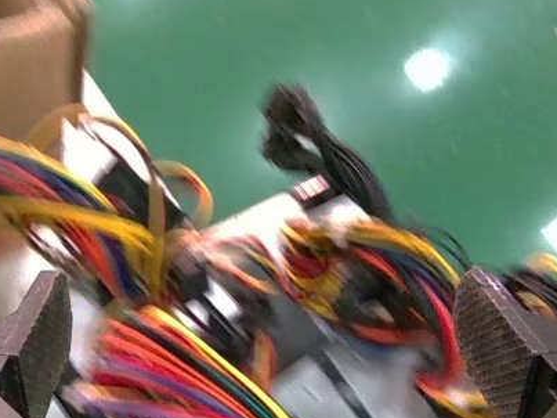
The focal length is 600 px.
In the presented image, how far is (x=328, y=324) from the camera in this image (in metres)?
0.329

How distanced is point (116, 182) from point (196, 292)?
0.224 ft

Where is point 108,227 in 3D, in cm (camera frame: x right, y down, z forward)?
(-7.1, 0.8, 24.5)

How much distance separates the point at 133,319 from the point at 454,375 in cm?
18.0

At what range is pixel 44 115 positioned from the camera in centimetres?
36.0

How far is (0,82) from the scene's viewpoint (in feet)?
1.038

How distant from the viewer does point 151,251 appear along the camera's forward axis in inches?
10.36

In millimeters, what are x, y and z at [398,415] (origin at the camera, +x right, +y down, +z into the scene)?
(63, 109, 316)

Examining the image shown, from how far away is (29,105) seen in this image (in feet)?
1.132

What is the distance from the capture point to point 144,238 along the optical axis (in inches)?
10.18

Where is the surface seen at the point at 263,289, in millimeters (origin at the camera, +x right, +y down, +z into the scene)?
(-9, 43, 315)

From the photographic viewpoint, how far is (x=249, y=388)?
0.238 metres

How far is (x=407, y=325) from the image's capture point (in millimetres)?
325

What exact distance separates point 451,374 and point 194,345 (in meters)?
0.154

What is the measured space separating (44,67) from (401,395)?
0.266 metres

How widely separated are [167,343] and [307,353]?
10.9 centimetres

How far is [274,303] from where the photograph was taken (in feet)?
1.051

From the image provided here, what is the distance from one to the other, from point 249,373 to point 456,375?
113mm
